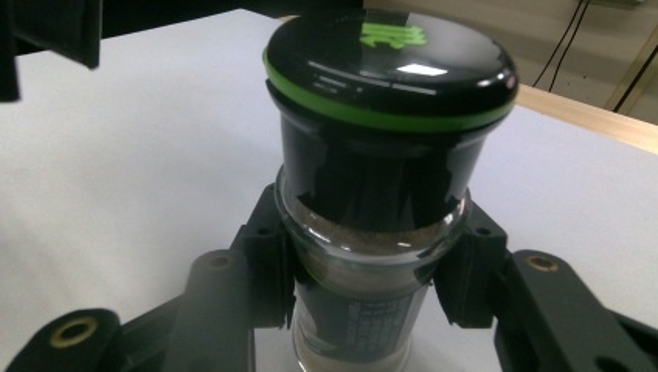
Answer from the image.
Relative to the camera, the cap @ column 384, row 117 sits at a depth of 3.8 centimeters.
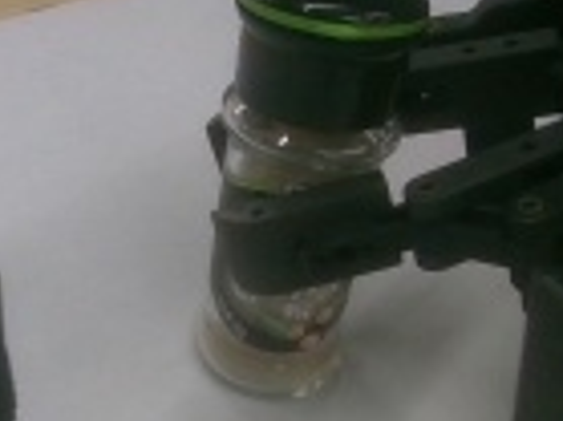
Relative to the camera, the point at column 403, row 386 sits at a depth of 25.2 centimeters.
